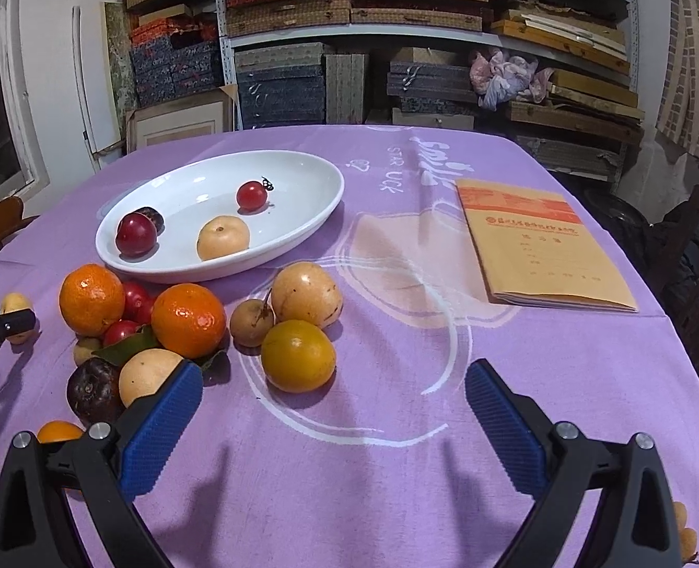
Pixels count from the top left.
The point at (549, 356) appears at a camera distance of 6.9 inches.
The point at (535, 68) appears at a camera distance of 37.4 inches.
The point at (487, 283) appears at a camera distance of 9.1 inches.
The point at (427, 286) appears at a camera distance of 8.9 inches.
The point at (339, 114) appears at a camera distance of 49.4 inches.
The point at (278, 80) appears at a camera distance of 45.7 inches.
